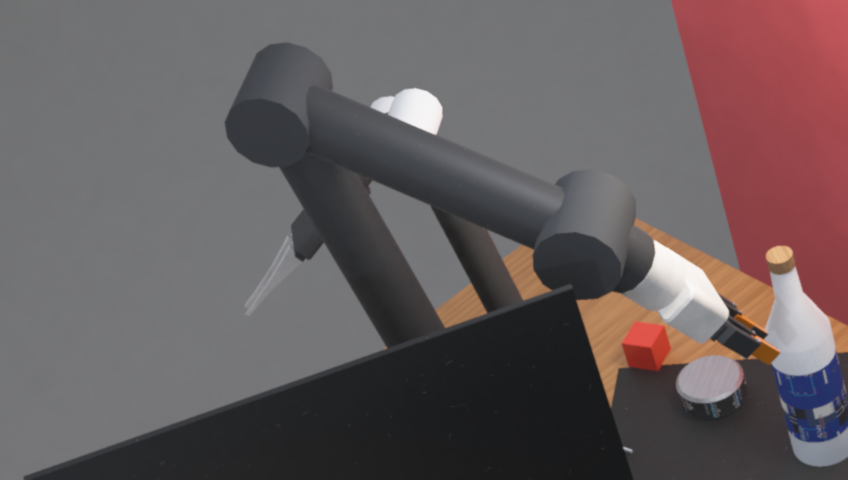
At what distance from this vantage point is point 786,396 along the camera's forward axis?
2.53 m

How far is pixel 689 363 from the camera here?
273.6cm

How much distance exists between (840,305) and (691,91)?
5.473 ft

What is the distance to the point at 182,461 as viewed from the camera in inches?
86.58

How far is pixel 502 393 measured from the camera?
222.6 centimetres

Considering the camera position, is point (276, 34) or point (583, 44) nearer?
point (583, 44)

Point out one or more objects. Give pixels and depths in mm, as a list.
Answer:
- bottle (806, 368): 2489 mm

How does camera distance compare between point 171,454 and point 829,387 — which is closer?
point 171,454

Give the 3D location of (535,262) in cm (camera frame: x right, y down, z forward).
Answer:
(11.5, 2.3, 224.6)

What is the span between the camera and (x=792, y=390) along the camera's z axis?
2.52 metres

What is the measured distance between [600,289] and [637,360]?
566 millimetres

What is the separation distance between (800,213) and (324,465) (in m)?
1.17

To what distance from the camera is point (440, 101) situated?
5.09 metres

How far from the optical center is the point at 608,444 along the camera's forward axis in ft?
7.52

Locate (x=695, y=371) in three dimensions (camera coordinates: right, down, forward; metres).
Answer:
(0.339, 0.164, 2.722)

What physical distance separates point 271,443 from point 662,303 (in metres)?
0.44

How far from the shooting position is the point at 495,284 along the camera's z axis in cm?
257.4

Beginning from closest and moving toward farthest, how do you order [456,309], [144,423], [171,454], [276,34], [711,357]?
[171,454], [711,357], [456,309], [144,423], [276,34]
